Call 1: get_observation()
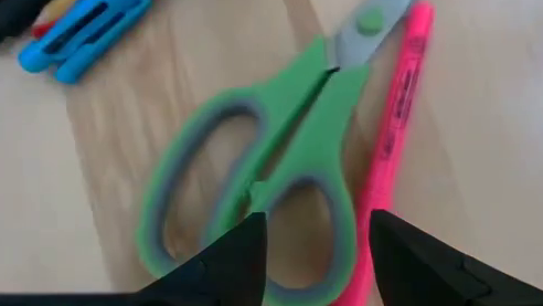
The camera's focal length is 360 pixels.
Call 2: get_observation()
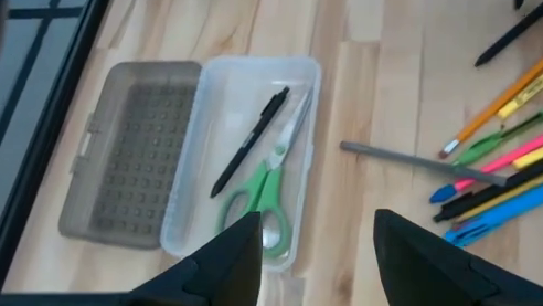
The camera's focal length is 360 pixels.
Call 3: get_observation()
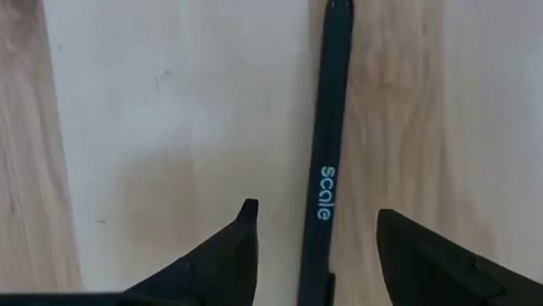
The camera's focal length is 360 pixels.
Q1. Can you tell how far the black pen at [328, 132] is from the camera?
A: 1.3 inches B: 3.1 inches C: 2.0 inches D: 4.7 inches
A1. D: 4.7 inches

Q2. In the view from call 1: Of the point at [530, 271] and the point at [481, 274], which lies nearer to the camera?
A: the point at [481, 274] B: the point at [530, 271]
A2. A: the point at [481, 274]

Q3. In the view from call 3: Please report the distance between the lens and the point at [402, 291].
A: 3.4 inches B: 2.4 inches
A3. A: 3.4 inches

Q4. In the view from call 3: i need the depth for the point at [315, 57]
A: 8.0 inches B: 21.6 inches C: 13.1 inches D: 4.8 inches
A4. D: 4.8 inches

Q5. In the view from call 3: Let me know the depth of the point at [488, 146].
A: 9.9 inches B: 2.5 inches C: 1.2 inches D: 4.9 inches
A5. D: 4.9 inches

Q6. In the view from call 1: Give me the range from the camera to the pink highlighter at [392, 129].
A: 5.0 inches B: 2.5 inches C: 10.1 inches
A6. A: 5.0 inches

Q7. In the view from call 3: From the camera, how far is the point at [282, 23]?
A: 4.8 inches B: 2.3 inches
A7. A: 4.8 inches

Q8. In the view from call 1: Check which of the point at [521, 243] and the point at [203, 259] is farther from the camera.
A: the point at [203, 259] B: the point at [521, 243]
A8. B: the point at [521, 243]

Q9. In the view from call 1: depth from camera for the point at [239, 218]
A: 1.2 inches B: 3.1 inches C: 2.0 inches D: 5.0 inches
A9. D: 5.0 inches

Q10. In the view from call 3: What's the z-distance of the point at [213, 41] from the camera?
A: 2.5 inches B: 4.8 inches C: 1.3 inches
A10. B: 4.8 inches

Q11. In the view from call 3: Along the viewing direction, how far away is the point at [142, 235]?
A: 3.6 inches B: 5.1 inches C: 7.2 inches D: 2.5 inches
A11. B: 5.1 inches

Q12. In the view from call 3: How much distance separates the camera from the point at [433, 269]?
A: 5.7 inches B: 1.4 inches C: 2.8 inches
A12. C: 2.8 inches

